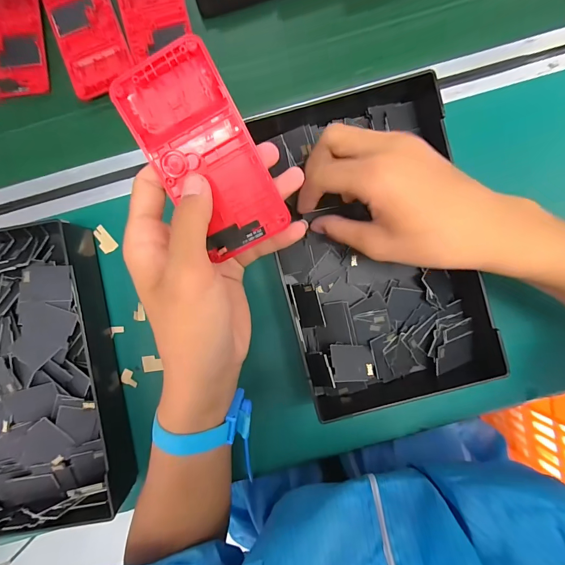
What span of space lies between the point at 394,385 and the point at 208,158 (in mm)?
260

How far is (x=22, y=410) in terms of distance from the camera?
280 mm

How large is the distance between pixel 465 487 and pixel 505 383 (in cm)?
13.2

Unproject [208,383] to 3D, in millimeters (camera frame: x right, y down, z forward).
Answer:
(-46, 62, 210)

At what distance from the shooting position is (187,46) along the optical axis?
18.7 centimetres

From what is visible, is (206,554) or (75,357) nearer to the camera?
(206,554)

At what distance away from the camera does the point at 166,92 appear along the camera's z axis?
20.1 centimetres

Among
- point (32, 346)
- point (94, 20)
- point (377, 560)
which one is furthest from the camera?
point (94, 20)

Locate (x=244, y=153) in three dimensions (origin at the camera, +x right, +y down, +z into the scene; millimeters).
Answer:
(-23, -78, 207)

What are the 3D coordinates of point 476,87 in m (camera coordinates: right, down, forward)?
(0.186, -0.189, 0.342)

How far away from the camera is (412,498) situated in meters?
0.28

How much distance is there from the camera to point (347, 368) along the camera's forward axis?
299 mm

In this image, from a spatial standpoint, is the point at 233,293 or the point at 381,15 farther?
the point at 381,15

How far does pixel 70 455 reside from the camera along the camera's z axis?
0.950ft

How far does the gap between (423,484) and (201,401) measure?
7.80 inches

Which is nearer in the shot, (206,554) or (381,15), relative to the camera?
(206,554)

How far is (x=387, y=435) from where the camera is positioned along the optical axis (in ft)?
1.16

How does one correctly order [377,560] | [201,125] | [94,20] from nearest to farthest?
1. [201,125]
2. [377,560]
3. [94,20]

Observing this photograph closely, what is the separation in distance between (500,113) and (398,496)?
549mm

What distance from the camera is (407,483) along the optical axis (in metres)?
0.28

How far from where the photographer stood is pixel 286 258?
323 mm

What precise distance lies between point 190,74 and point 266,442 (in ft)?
1.04

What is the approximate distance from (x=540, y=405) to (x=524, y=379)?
253 millimetres
